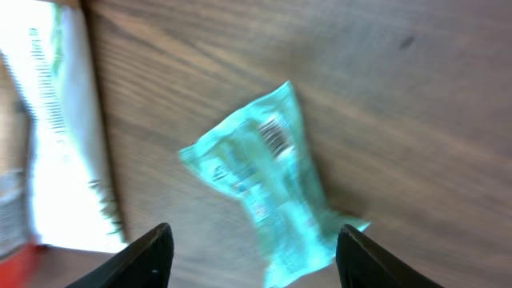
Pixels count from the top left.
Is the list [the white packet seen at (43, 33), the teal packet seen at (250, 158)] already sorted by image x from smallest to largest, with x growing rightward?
Yes.

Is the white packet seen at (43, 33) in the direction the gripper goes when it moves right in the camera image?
No.

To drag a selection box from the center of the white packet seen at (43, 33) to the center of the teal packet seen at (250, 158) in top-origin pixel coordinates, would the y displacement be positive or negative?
Positive.

